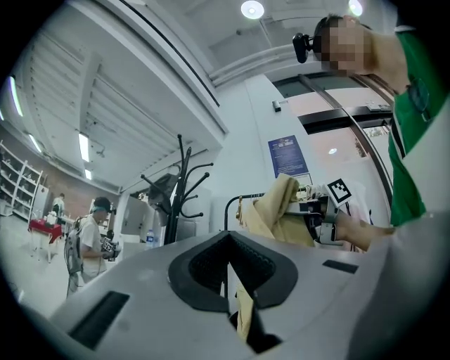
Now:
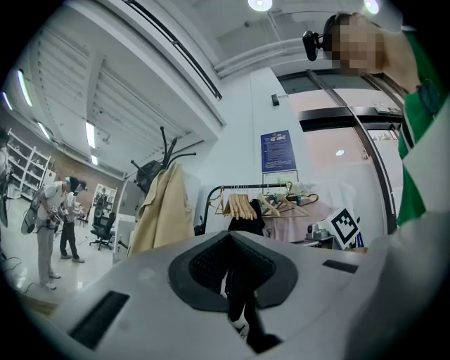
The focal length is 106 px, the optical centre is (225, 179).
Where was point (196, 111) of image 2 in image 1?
[200, 119]
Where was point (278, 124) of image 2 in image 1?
[283, 130]
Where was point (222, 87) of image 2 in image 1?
[218, 95]
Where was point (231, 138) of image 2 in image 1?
[237, 146]
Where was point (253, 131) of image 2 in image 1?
[259, 138]
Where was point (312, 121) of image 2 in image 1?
[314, 124]
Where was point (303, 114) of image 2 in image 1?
[304, 118]
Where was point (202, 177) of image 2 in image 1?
[212, 188]
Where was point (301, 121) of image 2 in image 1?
[305, 125]
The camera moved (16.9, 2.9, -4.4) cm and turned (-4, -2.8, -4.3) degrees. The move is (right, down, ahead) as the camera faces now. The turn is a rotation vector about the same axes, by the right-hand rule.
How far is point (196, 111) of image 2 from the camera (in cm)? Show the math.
In image 1: (200, 119)
Lens distortion: too large to triangulate
Depth by eye ≈ 111.1 cm
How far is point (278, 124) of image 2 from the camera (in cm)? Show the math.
In image 1: (283, 130)
Lens distortion: too large to triangulate
Depth by eye ≈ 103.4 cm
